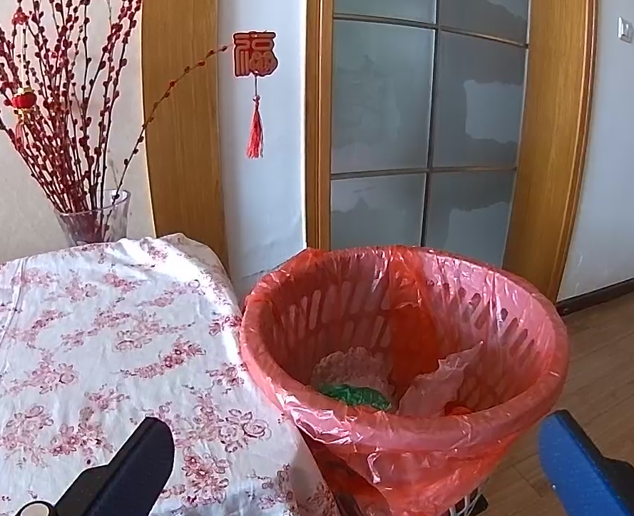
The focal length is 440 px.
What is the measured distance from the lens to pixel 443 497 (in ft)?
0.82

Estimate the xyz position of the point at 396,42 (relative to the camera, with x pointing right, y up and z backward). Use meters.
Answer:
(0.236, 0.689, -1.265)

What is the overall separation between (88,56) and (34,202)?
1.080 ft

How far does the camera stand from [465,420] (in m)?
0.24

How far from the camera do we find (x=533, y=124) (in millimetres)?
1464

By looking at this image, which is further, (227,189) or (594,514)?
(227,189)

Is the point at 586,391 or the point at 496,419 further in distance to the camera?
the point at 586,391

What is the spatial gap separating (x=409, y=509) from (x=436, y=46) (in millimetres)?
1414

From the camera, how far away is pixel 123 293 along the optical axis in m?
0.43

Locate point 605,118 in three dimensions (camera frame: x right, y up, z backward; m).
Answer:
(1.038, 0.538, -1.309)

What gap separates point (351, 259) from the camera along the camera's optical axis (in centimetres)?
47.1

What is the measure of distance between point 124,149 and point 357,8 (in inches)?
31.88

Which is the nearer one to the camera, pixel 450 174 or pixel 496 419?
pixel 496 419

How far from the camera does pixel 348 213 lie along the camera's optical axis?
1.45 m

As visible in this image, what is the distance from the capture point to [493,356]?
431mm

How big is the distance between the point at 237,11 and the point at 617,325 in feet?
5.95

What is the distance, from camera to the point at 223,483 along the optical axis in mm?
221
